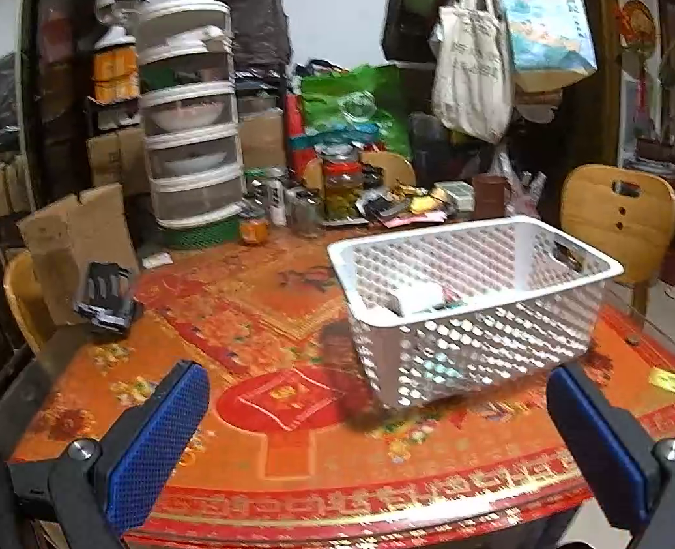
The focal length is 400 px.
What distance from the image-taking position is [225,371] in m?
0.497

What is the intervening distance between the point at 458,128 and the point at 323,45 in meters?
0.811

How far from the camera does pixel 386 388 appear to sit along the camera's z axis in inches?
15.12

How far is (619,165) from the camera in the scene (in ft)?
6.372

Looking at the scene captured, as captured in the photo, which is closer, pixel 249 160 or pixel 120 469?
pixel 120 469

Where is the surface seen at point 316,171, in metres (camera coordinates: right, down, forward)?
(-0.075, -0.360, 1.373)

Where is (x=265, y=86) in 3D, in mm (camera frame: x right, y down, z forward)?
(-252, -620, 1222)

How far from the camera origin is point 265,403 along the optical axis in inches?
17.26

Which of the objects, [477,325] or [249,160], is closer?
[477,325]

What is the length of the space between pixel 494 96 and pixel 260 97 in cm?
74.6

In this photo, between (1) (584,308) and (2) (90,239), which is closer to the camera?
(1) (584,308)

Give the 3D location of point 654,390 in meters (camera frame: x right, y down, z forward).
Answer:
(0.360, 0.144, 0.343)

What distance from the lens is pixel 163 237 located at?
0.953 metres

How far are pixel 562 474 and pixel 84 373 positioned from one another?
606 millimetres

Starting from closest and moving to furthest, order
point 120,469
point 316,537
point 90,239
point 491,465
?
1. point 120,469
2. point 316,537
3. point 491,465
4. point 90,239

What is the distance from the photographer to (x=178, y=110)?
0.818 m

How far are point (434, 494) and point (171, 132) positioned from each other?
875 millimetres

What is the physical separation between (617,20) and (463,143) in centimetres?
153.4

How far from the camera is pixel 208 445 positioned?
0.381 metres

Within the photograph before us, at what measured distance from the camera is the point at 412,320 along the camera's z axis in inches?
13.26

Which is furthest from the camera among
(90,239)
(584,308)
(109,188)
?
(109,188)

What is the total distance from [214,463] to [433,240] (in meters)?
0.394

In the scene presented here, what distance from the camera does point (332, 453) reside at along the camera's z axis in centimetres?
36.5
